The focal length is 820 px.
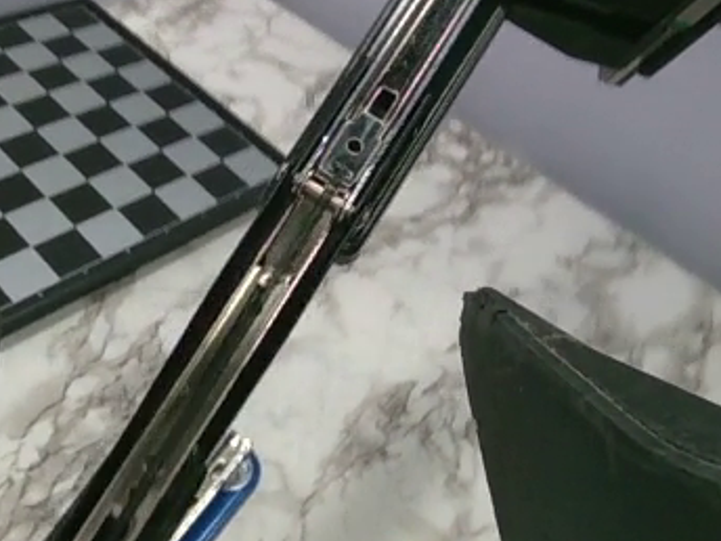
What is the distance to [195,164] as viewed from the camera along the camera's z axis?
64.5 cm

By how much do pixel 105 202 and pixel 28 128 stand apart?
0.101 m

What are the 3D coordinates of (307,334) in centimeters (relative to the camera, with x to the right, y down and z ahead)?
(-3.9, 4.5, 58.8)

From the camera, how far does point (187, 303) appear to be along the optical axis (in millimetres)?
576

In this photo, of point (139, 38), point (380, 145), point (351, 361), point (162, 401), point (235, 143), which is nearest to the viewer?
point (162, 401)

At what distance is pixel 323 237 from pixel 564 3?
0.129 meters

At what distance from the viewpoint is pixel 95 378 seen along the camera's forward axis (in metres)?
0.512

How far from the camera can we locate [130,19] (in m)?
0.800

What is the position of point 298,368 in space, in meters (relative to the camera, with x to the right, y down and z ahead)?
(-0.043, 0.066, 0.566)

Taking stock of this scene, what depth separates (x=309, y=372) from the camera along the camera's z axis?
565 mm

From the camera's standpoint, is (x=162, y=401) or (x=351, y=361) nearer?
(x=162, y=401)

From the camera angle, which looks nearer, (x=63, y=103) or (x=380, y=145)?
(x=380, y=145)

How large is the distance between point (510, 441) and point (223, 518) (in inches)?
14.86

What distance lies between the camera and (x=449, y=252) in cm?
69.0

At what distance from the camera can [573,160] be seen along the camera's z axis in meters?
0.825

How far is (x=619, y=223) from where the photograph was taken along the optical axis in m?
0.828

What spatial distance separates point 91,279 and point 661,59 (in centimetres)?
38.3

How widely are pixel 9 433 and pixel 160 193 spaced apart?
215 millimetres

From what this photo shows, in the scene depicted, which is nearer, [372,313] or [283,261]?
[283,261]

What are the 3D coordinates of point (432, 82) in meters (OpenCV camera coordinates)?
(0.021, -0.055, 0.239)

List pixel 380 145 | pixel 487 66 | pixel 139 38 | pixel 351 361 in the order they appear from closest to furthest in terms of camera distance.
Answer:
pixel 380 145
pixel 351 361
pixel 139 38
pixel 487 66

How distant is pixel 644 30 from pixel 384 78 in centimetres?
11.0

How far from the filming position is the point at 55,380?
1.651 ft
